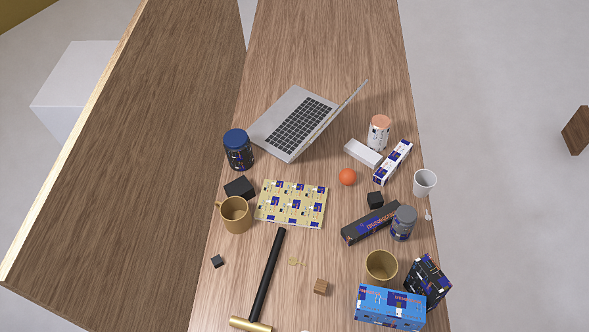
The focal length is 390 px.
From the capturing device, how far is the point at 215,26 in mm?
1753

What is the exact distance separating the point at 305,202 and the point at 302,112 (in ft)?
1.278

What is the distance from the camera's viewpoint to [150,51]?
1.115 meters

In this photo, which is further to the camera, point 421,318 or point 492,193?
point 492,193

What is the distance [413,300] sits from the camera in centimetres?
93.7

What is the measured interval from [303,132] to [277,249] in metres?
0.453

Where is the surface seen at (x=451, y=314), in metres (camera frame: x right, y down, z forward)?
(0.695, 0.655, 1.721)

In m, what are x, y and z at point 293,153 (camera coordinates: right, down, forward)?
(-0.003, -0.044, 1.331)

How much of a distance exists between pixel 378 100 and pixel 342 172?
0.405 m

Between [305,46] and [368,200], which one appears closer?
[368,200]

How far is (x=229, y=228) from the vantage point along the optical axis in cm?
115.4

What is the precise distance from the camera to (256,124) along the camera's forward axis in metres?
1.418

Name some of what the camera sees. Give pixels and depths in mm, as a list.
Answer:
- can (378, 132): 1247 mm
- ball (347, 176): 1213 mm
- box (369, 223): 1130 mm
- cube (321, 287): 1032 mm

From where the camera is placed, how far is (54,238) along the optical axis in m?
0.733

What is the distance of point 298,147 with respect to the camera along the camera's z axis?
134.5 cm

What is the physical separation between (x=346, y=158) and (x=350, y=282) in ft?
1.407

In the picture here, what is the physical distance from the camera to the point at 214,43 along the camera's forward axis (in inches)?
68.43

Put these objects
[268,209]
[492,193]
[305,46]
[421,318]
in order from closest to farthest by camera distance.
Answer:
[421,318] → [268,209] → [305,46] → [492,193]
